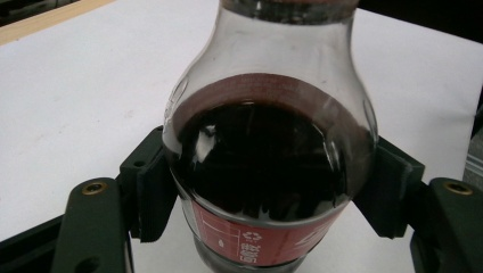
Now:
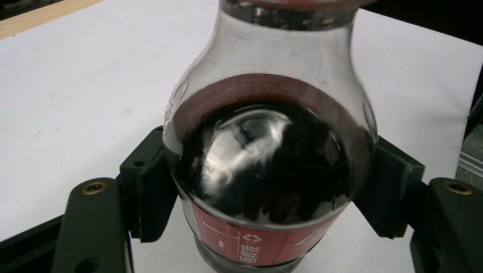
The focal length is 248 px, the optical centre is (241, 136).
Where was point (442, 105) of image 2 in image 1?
[447, 105]
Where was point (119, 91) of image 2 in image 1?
[121, 93]
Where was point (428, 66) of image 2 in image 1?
[433, 66]
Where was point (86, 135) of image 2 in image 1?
[87, 138]
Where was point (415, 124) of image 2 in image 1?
[420, 125]
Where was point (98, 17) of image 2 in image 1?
[101, 21]
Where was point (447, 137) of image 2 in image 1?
[453, 137]
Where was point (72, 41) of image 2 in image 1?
[75, 44]
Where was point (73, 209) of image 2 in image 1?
on the gripper
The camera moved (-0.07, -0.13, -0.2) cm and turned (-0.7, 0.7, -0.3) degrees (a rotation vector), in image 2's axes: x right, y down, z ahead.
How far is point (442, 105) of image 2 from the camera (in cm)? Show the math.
In image 1: (447, 105)
Lens distortion: small
With the camera's turn undone = (447, 105) rotated by (0.7, -0.7, 0.3) degrees = (442, 103)
Shift in y = 103 − 105 = -2 px, too small to triangulate
Depth by eye ≈ 27.1 cm
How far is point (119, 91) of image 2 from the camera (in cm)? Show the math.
In image 1: (121, 93)
Lens distortion: small
With the camera's turn undone = (121, 93) rotated by (0.7, -0.7, 0.3) degrees = (117, 89)
Shift in x = 117 − 119 = -2 px, too small to triangulate
Depth by eye ≈ 26.2 cm
